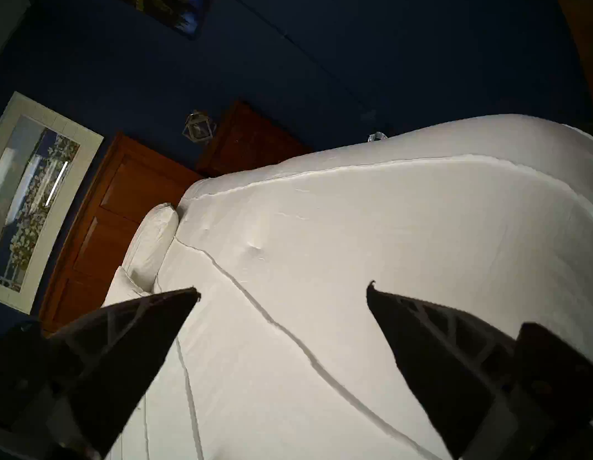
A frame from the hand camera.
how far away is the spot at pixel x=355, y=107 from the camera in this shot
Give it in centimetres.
134 centimetres.
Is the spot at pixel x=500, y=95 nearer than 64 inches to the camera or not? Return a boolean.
True
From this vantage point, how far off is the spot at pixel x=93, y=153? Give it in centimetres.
170 centimetres.
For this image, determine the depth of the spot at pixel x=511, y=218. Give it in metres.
0.19 metres.
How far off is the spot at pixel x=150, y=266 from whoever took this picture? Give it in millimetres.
1270 millimetres.
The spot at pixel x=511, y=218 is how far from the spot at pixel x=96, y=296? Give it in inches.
91 inches.
